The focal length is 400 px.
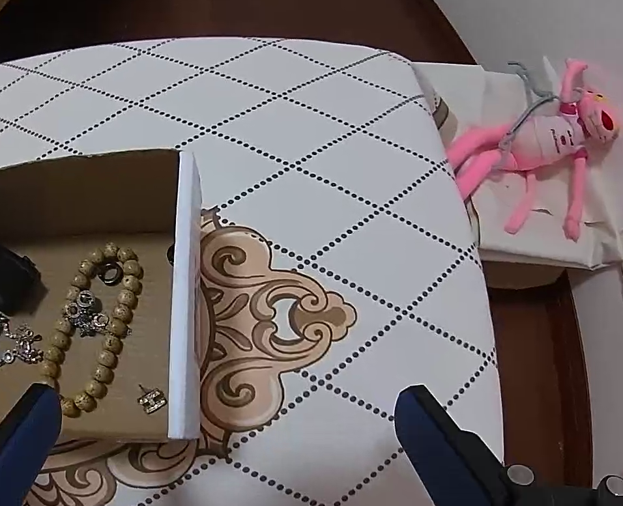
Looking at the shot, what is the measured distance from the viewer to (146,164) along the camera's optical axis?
0.546 feet

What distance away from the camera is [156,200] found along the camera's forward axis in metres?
0.190

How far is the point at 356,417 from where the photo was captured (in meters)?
0.196

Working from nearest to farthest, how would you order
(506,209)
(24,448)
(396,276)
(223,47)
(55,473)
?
(24,448)
(55,473)
(396,276)
(223,47)
(506,209)

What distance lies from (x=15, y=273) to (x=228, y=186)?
0.445ft

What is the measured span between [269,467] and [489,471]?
134mm

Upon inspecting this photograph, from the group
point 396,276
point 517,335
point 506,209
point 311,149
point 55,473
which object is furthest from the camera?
point 517,335

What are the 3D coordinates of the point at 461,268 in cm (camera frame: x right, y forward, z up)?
(9.6, 24.5, -0.9)

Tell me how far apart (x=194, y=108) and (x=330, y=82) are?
0.109 meters

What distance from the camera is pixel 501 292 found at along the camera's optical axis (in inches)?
30.05

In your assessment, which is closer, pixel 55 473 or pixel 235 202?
pixel 55 473

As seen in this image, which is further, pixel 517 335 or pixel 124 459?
pixel 517 335

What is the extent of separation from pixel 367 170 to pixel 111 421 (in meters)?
0.217

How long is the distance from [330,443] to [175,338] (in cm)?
10.6

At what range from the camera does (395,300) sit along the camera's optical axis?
0.228 metres

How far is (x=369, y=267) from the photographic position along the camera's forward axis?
0.768 feet

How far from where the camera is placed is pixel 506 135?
64.7 centimetres

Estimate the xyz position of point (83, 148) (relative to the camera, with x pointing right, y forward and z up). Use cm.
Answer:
(-15.3, 23.8, 7.5)

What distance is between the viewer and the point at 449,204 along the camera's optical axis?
10.47 inches

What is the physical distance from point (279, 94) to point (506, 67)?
81.7cm

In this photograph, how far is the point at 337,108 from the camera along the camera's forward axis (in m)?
0.288

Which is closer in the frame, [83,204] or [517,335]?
[83,204]

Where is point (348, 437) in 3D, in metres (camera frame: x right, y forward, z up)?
(0.022, 0.191, -0.093)
